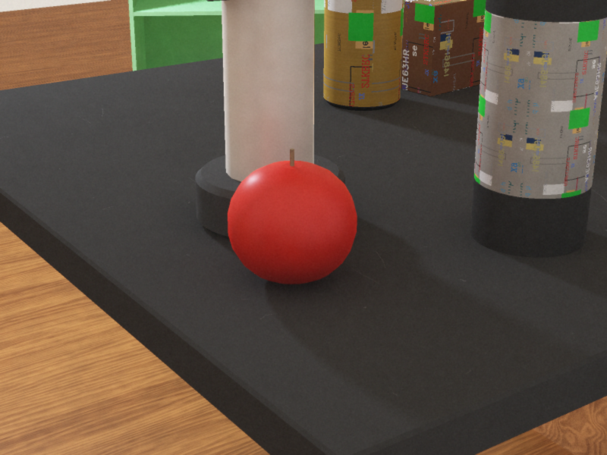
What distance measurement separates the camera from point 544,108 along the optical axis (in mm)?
632

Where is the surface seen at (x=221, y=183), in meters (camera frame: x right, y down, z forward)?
(-0.054, -0.029, 0.694)

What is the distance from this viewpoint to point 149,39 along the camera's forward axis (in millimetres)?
2477

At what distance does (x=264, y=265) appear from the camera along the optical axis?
0.603 metres

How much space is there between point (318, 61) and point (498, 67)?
0.553 meters

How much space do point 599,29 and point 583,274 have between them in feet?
0.488

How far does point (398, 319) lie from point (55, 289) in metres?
1.754

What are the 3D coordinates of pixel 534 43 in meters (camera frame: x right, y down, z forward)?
(0.137, -0.109, 0.620)

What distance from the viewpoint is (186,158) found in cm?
85.5

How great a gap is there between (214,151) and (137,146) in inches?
2.62

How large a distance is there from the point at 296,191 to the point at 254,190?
0.083ft

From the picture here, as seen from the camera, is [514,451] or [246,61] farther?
[514,451]

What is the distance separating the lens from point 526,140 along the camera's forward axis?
0.642m

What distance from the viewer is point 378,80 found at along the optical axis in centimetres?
97.6

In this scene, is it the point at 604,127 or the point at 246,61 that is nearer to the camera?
the point at 246,61

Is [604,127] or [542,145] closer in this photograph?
[542,145]

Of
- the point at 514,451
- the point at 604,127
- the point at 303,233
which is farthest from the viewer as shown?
the point at 514,451

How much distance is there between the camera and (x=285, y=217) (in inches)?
23.20

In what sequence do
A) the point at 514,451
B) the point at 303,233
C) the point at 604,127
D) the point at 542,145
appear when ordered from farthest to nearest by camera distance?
1. the point at 514,451
2. the point at 604,127
3. the point at 542,145
4. the point at 303,233

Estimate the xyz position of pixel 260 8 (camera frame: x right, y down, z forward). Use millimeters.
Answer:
(-26, -135, 647)

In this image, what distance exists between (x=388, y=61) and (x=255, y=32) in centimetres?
33.9

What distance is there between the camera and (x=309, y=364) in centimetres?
54.0

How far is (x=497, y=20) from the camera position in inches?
24.90
